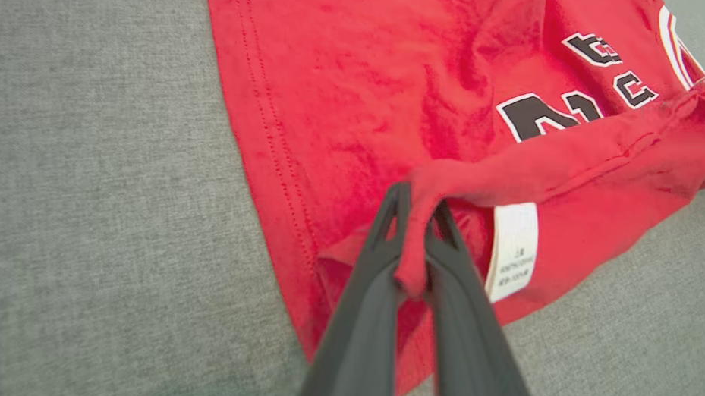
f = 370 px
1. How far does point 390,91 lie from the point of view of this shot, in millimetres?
177 mm, roughly.
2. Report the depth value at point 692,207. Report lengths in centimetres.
21.8 cm from the camera.
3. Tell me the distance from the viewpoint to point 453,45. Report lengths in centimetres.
I'd say 19.7 cm.
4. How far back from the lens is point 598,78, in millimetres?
It's 208 mm away.
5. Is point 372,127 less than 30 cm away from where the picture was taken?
Yes.
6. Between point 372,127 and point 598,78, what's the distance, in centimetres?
That's roughly 15.7 cm.
